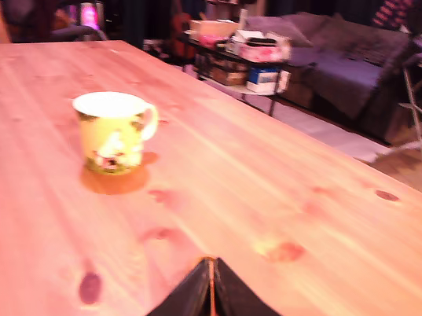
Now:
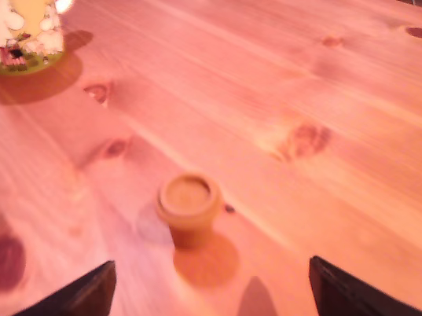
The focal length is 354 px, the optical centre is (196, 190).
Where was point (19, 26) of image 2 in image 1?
[120, 148]
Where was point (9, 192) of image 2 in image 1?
[95, 247]
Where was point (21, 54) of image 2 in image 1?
[115, 163]
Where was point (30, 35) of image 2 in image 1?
[123, 154]
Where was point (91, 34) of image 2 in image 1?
[158, 156]
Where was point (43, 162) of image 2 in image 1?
[118, 233]
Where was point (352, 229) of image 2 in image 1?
[303, 311]
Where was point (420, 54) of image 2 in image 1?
[379, 210]
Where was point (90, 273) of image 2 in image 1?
on the gripper
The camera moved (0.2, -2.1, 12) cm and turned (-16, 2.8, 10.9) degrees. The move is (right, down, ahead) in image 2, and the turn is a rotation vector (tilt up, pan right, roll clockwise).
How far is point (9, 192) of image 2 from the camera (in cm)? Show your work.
Same point in image 1: (95, 247)
Lens distortion: small
With the camera's turn undone = (95, 247) rotated by (16, -2.8, -10.9) degrees = (81, 168)
Parallax in x = 81 - 9 = 72 px
Pixels from centre = 81 - 196 = -115 px
Depth = (focal length * move right - pixels from centre * move ahead) / parallax = (354 * 0.2 - (-115) * 12) / 72 = (70.8 - (-1380)) / 72 = 1450.8 / 72 = 20.1 cm
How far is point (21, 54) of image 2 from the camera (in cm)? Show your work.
Same point in image 1: (115, 163)
Lens distortion: small
With the camera's turn undone = (115, 163) rotated by (16, -2.8, -10.9) degrees = (78, 77)
Parallax in x = 78 - 21 = 57 px
Pixels from centre = 78 - 196 = -118 px
Depth = (focal length * move right - pixels from centre * move ahead) / parallax = (354 * 0.2 - (-118) * 12) / 57 = (70.8 - (-1416)) / 57 = 1486.8 / 57 = 26.1 cm
